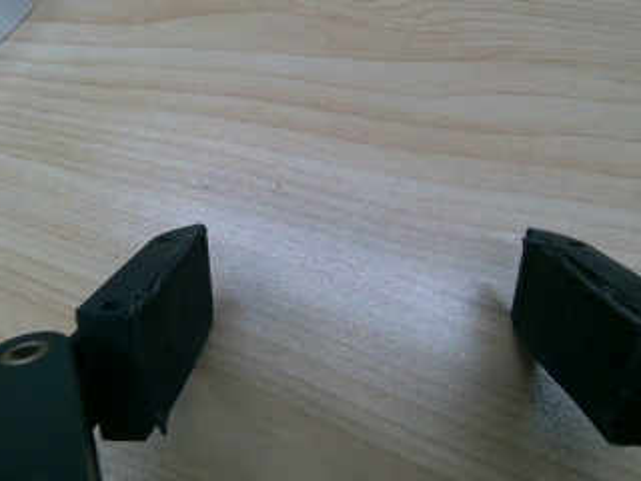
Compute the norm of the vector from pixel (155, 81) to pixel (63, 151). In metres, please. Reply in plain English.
Between pixel (155, 81) and pixel (63, 151), the distance is 0.036 m.
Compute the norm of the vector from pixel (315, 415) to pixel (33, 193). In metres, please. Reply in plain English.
Between pixel (315, 415) and pixel (33, 193), the distance is 0.098 m.
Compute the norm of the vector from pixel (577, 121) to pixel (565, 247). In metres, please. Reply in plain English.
Between pixel (577, 121) and pixel (565, 247), the distance is 0.074 m.
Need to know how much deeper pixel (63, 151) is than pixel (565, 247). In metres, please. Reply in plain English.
The distance from the camera to pixel (63, 151) exceeds that to pixel (565, 247) by 0.049 m.
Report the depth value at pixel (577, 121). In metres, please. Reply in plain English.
From where the picture was taken, pixel (577, 121) is about 0.133 m away.
